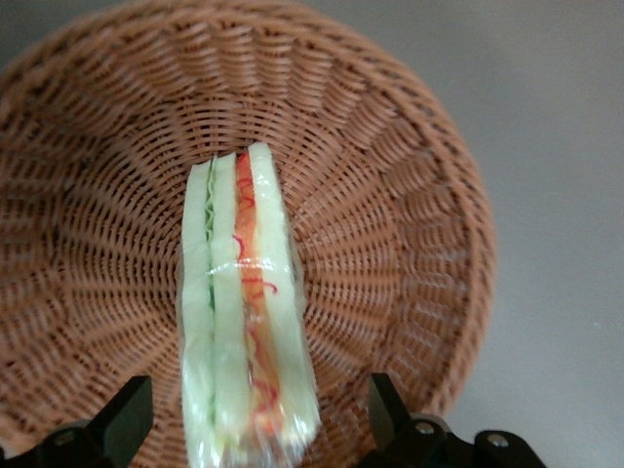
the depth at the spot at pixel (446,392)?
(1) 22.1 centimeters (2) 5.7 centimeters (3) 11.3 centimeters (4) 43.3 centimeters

1

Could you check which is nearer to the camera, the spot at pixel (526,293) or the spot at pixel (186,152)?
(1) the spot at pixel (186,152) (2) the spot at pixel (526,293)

1

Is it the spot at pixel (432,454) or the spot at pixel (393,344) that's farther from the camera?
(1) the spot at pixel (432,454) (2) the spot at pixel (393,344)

2

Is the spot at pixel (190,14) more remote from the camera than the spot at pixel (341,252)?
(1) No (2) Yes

1

